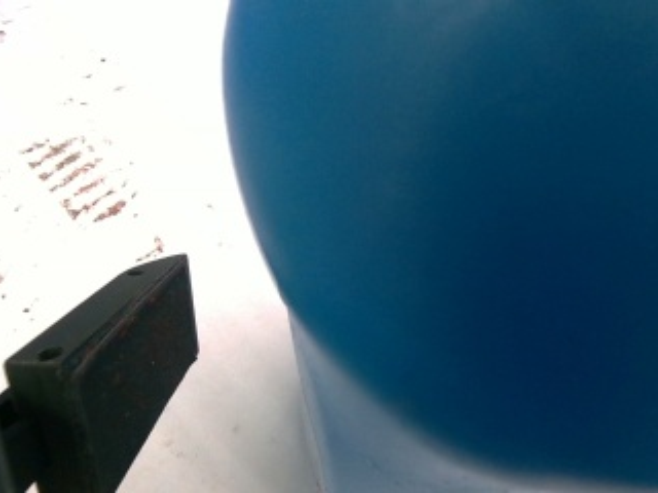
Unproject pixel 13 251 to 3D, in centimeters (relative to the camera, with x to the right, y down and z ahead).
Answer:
(-14.3, 0.2, 21.0)

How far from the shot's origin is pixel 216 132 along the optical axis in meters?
0.255

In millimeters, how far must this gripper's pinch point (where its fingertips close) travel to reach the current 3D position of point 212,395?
101

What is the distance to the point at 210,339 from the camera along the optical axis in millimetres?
187

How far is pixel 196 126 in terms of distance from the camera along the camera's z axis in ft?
0.845

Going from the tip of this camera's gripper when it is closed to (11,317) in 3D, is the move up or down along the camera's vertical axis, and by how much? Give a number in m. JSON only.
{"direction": "down", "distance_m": 0.021}

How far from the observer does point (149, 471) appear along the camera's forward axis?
0.160 m

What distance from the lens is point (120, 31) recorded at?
0.307 meters

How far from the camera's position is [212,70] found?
0.939 feet

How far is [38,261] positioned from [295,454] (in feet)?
0.471

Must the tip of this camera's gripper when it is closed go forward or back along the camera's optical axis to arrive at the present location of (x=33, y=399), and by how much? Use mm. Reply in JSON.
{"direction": "back", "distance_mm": 49}

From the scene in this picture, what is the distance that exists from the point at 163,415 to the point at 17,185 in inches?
5.75

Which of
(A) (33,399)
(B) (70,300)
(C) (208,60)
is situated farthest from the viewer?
(C) (208,60)

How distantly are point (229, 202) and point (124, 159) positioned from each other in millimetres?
65

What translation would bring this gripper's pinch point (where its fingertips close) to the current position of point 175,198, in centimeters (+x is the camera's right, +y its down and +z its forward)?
(-9.2, -3.3, 11.7)

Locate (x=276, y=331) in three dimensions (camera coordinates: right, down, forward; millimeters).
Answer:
(-22, 36, 190)

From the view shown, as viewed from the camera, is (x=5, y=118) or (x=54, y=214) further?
(x=5, y=118)

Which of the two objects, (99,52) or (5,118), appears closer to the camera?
(5,118)

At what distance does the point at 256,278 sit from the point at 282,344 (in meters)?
0.034

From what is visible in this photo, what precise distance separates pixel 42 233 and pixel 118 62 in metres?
0.131

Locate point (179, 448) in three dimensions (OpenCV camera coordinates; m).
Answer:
(-0.054, 0.073, 0.164)

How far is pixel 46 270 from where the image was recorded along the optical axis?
0.672 ft

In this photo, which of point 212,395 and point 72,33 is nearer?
point 212,395

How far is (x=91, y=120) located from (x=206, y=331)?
15.2 cm

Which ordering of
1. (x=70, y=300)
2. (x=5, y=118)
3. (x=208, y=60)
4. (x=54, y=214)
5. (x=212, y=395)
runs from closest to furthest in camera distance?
(x=212, y=395)
(x=70, y=300)
(x=54, y=214)
(x=5, y=118)
(x=208, y=60)

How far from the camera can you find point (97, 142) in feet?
0.817

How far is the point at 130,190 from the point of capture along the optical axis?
0.757 feet
